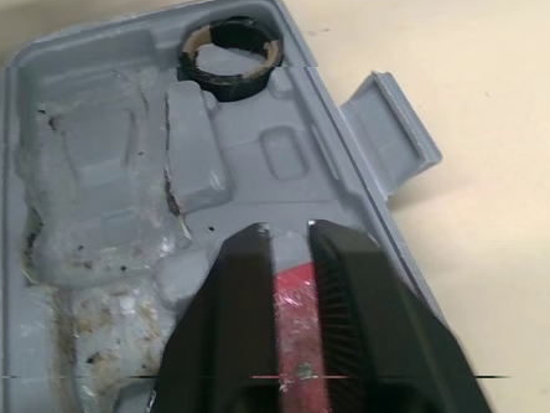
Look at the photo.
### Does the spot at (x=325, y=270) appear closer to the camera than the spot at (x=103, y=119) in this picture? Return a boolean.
True

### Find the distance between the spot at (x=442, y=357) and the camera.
6.6 centimetres.

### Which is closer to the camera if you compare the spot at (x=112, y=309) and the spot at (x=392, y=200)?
The spot at (x=112, y=309).

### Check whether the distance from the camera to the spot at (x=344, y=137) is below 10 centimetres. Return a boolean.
False

